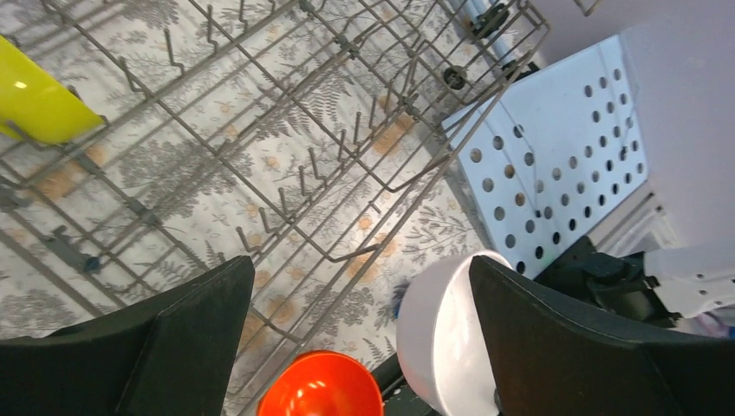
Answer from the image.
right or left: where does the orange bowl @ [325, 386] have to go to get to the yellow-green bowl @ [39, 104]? Left
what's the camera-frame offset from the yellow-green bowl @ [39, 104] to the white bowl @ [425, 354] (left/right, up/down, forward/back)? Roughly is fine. 265 mm to the right, then 157 mm down, then 50 mm back
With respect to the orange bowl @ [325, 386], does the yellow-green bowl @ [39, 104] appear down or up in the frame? Up
